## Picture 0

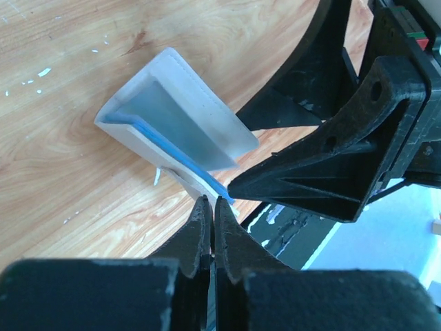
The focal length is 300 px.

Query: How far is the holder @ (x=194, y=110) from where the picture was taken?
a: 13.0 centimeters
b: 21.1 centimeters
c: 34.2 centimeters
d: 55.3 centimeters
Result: b
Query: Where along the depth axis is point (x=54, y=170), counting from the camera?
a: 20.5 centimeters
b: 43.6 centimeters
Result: a
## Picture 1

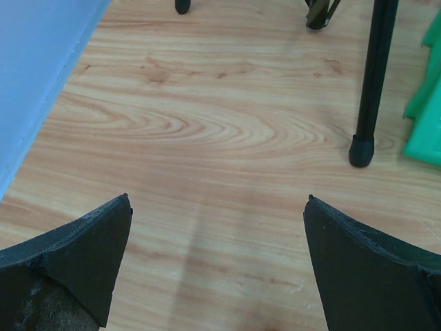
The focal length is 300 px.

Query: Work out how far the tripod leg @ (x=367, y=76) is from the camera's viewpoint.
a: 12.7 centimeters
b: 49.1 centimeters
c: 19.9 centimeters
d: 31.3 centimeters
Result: c
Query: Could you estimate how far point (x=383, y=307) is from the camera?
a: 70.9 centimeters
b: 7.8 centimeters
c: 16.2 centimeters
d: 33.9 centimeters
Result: b
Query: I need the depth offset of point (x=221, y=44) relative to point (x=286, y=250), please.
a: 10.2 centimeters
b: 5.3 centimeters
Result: a
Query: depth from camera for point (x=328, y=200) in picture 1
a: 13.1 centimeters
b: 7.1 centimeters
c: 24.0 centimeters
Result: c
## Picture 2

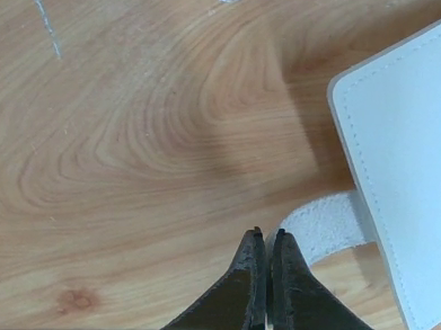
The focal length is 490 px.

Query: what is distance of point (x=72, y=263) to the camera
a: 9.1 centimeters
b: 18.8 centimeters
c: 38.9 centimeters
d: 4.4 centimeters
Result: b
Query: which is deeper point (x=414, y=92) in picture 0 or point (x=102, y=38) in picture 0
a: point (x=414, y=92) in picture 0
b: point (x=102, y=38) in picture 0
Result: b
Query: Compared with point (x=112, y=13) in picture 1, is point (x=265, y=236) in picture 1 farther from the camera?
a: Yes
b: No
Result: b
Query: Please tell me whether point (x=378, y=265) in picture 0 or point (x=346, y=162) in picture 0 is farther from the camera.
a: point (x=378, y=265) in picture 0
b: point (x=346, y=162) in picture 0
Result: a
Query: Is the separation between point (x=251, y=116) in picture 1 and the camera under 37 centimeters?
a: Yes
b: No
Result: a
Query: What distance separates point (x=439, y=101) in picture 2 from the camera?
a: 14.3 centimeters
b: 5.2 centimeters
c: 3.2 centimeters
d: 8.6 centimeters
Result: a
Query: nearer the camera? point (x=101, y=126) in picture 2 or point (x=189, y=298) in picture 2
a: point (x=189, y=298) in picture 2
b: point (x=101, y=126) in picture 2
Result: b
